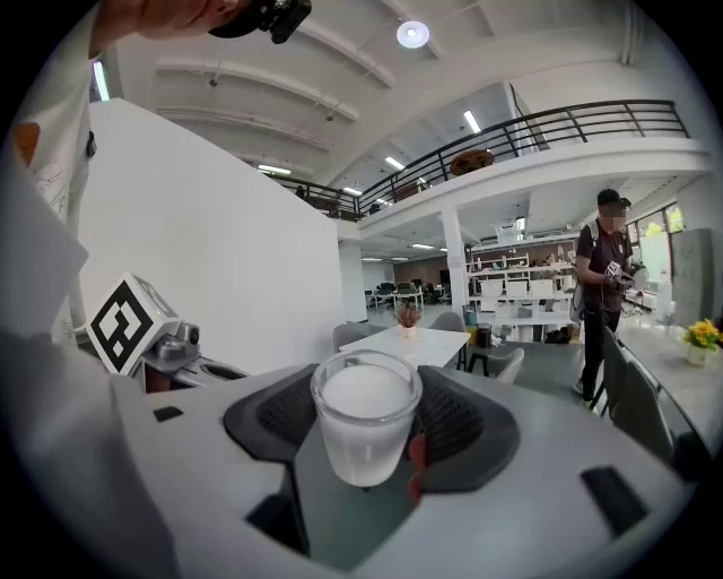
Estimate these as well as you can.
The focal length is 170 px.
If I'm looking through this camera, how far away is pixel x=415, y=281 (m)? Reply in plain English. Answer: The camera is separated from pixel x=415, y=281 by 7.31 m.
Depth estimate for pixel x=268, y=156, please. (Unit: m) Reply in plain English. Answer: The depth of pixel x=268, y=156 is 5.01 m.
Ranking pixel x=503, y=331 and pixel x=394, y=255 by distance from the camera, which comes out farther? Reply in plain English. Answer: Between pixel x=503, y=331 and pixel x=394, y=255, the object deeper in the scene is pixel x=394, y=255.
Estimate how far from the lens pixel x=257, y=215 is. (Unit: m) Reply in plain English. Answer: Pixel x=257, y=215 appears at a camera distance of 1.46 m.
